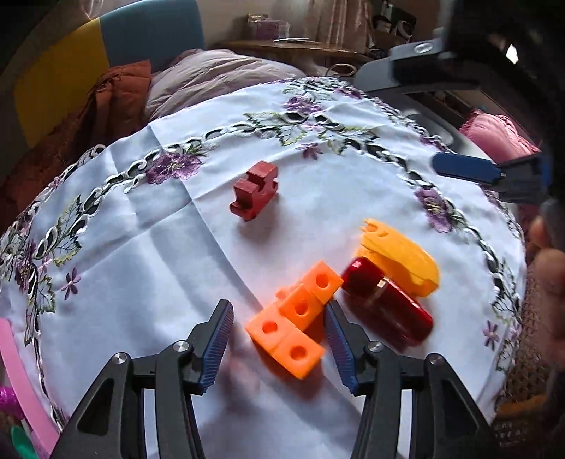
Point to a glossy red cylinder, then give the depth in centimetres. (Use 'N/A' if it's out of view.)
(385,304), 11 cm
